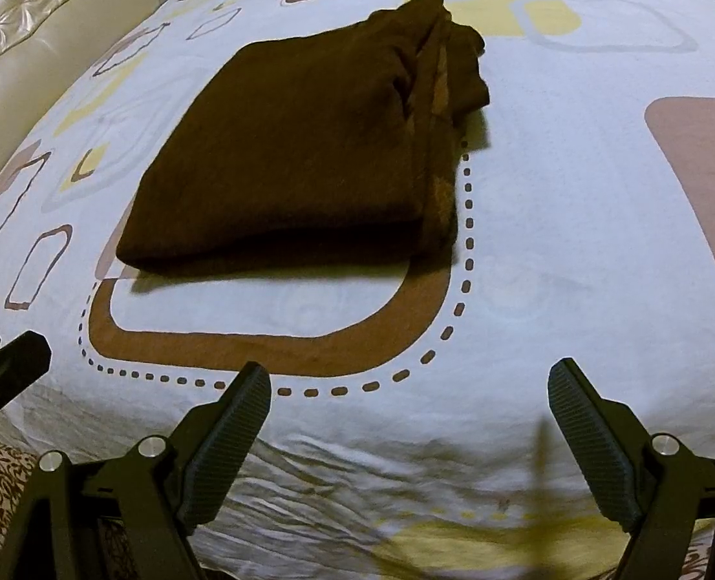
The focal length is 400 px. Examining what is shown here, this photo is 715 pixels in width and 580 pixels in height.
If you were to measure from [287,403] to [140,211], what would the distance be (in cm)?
15.1

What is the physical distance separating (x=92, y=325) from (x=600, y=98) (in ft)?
1.212

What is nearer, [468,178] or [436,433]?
[436,433]

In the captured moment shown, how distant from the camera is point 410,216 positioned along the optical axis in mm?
158

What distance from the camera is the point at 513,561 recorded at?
11.6cm

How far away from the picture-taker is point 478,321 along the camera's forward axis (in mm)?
153

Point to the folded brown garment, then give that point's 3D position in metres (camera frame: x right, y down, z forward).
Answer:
(295, 152), at (-0.031, -0.065, 0.181)

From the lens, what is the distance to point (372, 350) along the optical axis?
16.1 cm

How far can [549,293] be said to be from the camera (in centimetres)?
14.8

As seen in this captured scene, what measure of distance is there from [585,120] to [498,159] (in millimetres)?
66

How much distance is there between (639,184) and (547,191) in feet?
0.167

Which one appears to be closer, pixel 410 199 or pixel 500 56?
pixel 410 199

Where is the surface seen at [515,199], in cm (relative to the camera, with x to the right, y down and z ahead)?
(7.6, -4.3, 17.8)

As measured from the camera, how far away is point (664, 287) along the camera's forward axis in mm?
130

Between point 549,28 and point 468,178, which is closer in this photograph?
point 468,178

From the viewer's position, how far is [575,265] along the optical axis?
0.150 meters

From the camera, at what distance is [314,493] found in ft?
0.480

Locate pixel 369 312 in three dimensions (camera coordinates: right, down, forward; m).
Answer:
(0.005, 0.010, 0.171)
